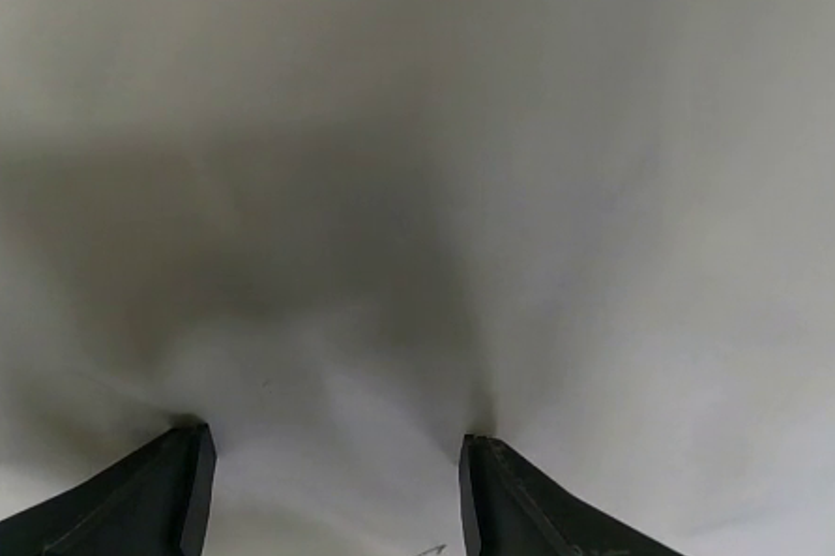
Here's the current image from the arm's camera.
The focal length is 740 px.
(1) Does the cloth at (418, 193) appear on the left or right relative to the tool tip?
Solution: right
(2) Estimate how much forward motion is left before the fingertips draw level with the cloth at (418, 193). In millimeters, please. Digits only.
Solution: 13
